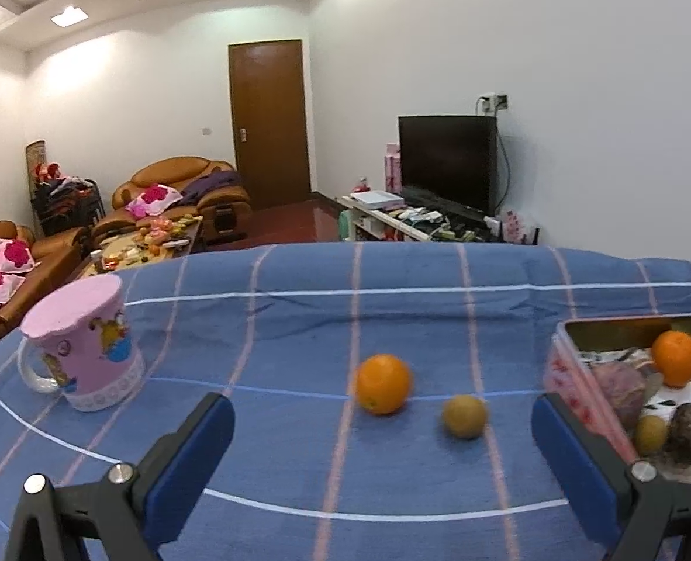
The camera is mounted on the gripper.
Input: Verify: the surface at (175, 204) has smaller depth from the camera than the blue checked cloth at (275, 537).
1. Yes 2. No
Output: 2
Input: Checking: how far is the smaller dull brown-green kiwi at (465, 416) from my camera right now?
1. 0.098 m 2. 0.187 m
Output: 2
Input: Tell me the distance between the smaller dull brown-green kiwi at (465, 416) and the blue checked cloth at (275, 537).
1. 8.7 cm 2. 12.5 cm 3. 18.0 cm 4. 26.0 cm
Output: 2
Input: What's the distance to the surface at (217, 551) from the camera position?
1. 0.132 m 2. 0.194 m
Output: 1
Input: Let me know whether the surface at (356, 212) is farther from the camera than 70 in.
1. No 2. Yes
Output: 2
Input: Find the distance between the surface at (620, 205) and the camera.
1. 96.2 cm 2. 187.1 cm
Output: 1
